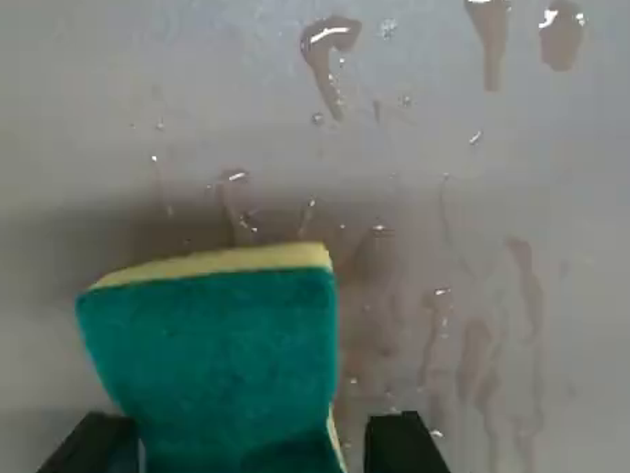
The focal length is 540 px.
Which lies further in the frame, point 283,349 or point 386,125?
point 386,125

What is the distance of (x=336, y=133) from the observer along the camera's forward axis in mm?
157

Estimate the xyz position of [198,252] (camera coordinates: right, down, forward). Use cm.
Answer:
(-3.6, 0.5, 16.1)

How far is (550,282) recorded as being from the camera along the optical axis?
0.559 feet

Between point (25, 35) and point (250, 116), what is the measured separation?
6.6 centimetres

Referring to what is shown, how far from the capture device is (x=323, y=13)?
150 millimetres

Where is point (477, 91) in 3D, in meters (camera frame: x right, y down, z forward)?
(0.046, -0.041, 0.157)

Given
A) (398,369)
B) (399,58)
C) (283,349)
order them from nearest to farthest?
(283,349) → (399,58) → (398,369)

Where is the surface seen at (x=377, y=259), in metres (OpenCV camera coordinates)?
(0.019, 0.007, 0.165)

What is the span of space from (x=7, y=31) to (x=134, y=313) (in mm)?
88

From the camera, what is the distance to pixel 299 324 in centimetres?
13.1

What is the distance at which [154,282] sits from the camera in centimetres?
13.1

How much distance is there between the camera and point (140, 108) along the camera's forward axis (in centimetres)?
15.2

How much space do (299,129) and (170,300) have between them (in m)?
0.062

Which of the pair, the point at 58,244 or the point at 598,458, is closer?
the point at 58,244

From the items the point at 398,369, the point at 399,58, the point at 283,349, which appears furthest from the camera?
the point at 398,369

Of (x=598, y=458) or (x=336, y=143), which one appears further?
(x=598, y=458)

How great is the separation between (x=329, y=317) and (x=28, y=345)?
10.1 cm

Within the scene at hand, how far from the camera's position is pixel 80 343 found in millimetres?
165

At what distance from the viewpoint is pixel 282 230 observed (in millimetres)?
162

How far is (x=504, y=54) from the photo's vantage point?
15.5 cm

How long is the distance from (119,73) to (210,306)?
72 millimetres

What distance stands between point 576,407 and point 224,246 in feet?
0.422
